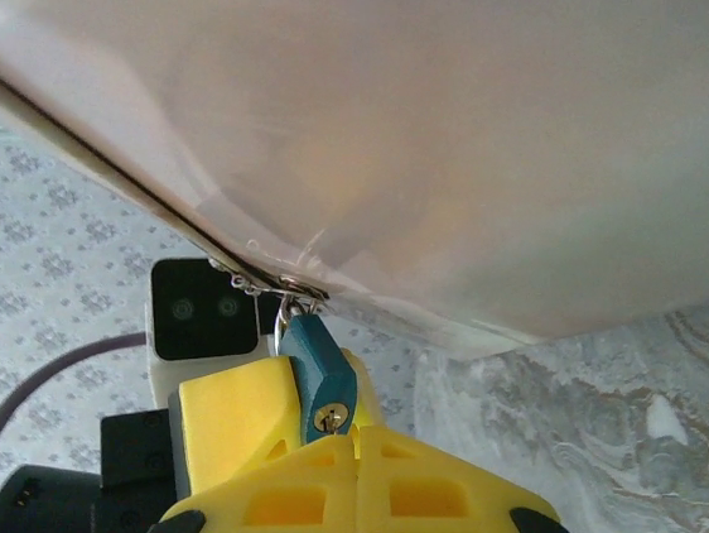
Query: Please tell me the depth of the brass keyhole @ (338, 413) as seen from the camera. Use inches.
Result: 4.4 inches
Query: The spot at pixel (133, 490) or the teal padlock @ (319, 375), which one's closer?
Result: the teal padlock @ (319, 375)
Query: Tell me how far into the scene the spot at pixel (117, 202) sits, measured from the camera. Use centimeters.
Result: 78.4 centimeters
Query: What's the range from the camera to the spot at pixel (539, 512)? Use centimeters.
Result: 6.3 centimeters
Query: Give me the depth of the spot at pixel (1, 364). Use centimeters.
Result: 72.3 centimeters
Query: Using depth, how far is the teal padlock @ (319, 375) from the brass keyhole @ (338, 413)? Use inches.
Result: 0.5 inches
